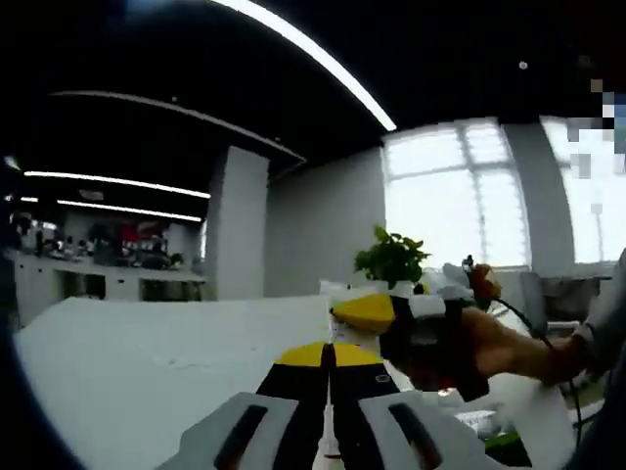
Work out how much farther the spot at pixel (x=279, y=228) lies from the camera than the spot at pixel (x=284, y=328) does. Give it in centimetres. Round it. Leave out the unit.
335
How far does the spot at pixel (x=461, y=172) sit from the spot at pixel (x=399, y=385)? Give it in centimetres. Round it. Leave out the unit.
246
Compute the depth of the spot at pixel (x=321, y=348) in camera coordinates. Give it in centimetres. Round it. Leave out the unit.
11
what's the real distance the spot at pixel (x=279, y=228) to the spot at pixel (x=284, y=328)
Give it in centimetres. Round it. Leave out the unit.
348
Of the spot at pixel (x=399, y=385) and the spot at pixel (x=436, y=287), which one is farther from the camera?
spot at pixel (x=399, y=385)
